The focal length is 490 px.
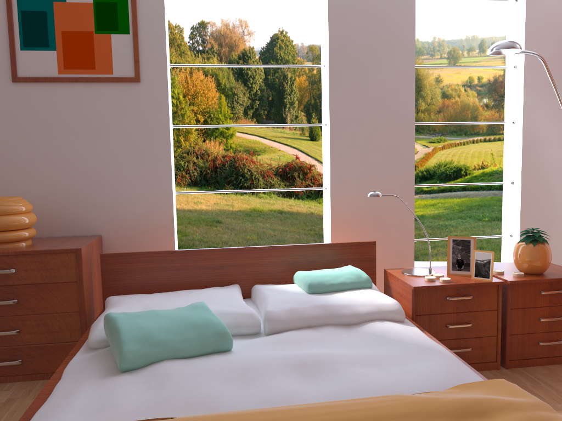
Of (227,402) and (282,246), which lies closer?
(227,402)

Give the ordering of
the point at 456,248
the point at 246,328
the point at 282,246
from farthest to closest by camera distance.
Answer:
1. the point at 282,246
2. the point at 456,248
3. the point at 246,328

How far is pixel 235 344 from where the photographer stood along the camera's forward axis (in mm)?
1864

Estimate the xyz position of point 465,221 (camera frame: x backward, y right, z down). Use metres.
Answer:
(-4.82, 1.82, 0.11)

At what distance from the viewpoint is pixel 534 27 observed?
9.49 feet

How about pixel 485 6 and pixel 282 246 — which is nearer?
pixel 282 246

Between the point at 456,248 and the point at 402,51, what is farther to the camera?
the point at 402,51

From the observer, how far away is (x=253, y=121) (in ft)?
15.7

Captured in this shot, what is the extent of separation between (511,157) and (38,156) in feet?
9.10

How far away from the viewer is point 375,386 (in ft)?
4.79

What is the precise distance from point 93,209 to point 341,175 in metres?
1.40

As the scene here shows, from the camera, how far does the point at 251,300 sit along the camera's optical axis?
96.6 inches

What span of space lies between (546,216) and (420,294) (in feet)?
4.43

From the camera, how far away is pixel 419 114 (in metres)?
4.79

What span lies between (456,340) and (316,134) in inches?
117

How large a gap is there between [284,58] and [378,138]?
2.28 m

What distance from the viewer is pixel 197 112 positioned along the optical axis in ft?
15.3

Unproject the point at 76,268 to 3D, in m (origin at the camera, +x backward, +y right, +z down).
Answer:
(-2.26, -0.95, 0.27)

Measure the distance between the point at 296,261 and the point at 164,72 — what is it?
1.24 m

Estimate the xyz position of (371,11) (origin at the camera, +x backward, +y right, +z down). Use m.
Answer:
(-2.75, 0.51, -1.13)

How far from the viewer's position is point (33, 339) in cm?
227

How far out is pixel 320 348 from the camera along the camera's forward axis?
182 centimetres

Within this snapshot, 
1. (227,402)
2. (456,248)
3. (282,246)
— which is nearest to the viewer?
(227,402)
